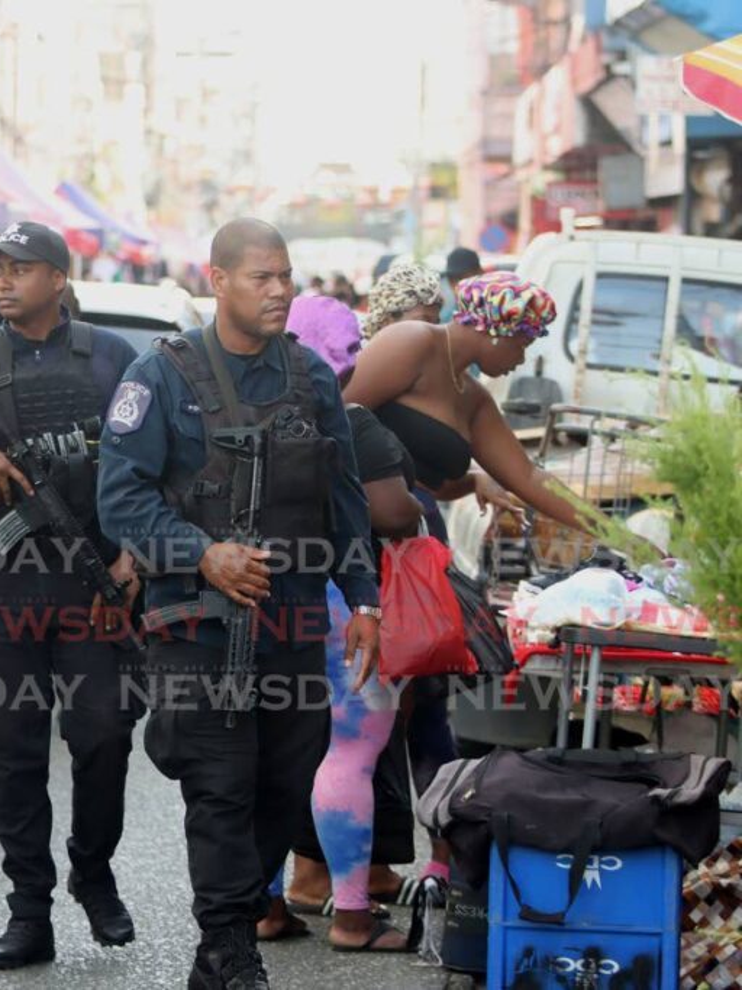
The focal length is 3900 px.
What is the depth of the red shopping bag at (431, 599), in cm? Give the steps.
Endpoints: (427, 535), (427, 676)
Physical size ~ 37.9 cm
Size in pixels = 676 - 535 = 141 px
Depth = focal length * physical size / size in pixels = 3900 * 37.9 / 141 = 1048.3 cm
